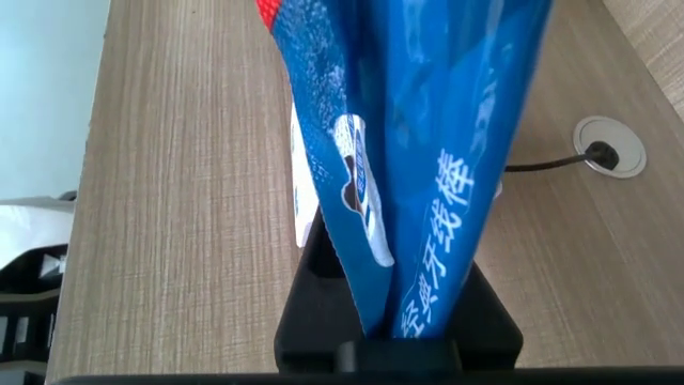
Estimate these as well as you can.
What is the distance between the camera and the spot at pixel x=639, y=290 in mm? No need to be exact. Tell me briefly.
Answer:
Close to 227 millimetres.
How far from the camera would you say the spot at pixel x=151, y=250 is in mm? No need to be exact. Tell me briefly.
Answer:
About 198 millimetres from the camera.
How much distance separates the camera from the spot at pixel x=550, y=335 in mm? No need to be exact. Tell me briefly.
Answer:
Estimated at 207 millimetres.
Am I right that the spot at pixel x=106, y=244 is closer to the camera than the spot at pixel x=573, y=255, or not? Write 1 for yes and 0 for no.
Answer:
1
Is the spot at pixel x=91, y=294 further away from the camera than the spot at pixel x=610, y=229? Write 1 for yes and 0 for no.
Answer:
0
